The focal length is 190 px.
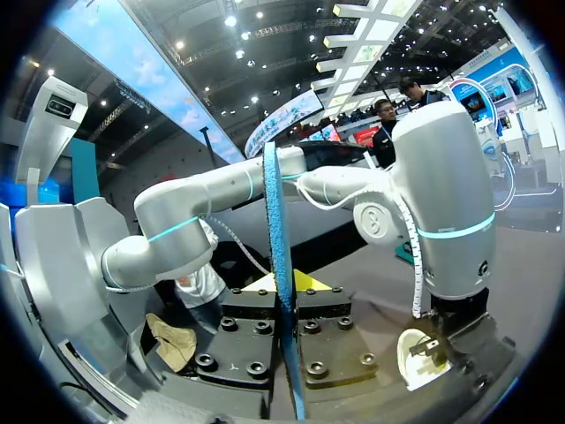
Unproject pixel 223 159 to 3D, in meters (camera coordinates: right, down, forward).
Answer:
(-2.180, -1.537, 6.146)

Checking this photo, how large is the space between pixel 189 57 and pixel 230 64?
4.005 ft

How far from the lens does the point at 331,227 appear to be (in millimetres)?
2726

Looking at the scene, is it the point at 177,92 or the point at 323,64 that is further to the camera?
the point at 323,64

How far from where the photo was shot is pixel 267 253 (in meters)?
2.649

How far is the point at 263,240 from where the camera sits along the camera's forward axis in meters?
2.647

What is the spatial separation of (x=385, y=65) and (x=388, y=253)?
25.260ft

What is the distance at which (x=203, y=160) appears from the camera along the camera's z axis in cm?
573.6

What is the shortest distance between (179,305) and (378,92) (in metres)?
9.320

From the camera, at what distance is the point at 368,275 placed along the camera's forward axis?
0.682 m

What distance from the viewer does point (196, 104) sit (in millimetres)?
4755

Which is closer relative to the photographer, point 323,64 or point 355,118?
point 323,64

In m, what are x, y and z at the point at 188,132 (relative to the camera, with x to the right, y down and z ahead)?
(-3.436, -2.478, 5.603)

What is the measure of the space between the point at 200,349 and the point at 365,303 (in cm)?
149.8

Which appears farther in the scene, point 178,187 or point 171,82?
point 171,82

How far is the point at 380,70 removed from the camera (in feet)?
17.140

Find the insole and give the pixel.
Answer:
[276,212]

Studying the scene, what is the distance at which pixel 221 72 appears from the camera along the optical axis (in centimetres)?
415.9
